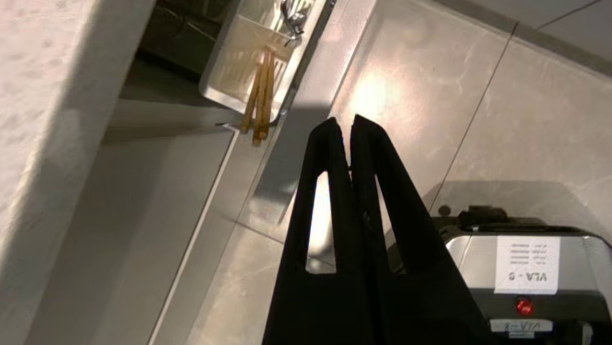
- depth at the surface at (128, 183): 345 mm
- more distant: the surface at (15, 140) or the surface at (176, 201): the surface at (176, 201)
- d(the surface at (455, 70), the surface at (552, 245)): 403 mm
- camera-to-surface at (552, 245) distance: 730 mm
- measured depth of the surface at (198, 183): 523 mm
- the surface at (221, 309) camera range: 1091 mm
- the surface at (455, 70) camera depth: 942 mm
